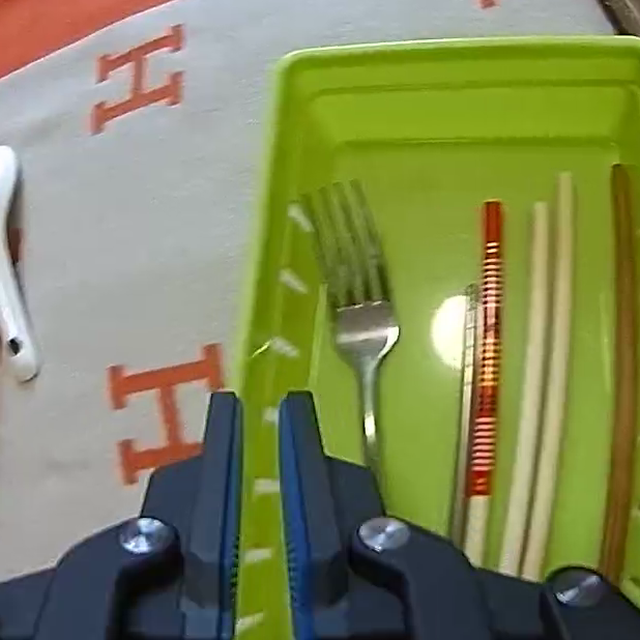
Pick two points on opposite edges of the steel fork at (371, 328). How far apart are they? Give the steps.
Actual span ≈ 2.0 cm
Opposite edges: (334, 337), (396, 323)
Span in the image = sqrt((396 - 334)^2 + (337 - 323)^2) = 64 px
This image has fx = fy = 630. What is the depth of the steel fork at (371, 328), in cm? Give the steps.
Depth = focal length * actual span / span in the image = 630 * 2.0 / 64 = 19.7 cm
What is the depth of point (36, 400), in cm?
23.5
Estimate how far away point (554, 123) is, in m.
0.186
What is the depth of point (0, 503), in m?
0.224
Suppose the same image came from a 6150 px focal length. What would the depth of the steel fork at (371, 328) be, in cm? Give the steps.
Depth = focal length * actual span / span in the image = 6150 * 2.0 / 64 = 192.2 cm
